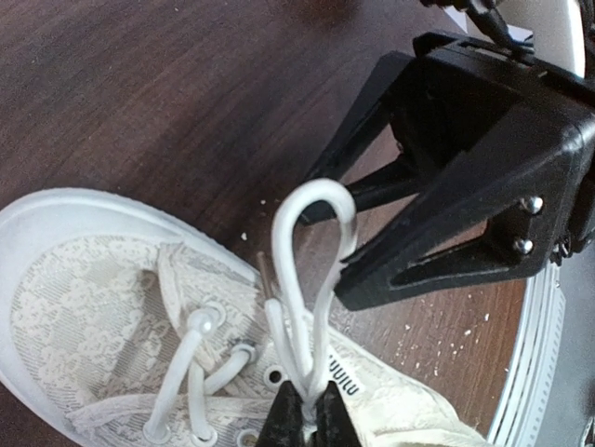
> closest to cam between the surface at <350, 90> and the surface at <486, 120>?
the surface at <486, 120>
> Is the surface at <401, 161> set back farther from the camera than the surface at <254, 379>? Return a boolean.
true
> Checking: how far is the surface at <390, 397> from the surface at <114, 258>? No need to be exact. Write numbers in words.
eleven centimetres
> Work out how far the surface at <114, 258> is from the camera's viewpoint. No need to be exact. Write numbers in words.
eight centimetres
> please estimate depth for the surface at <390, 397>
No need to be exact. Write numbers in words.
eleven centimetres
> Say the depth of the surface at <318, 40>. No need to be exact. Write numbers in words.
twenty-one centimetres
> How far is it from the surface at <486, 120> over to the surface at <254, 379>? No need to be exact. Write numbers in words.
twelve centimetres
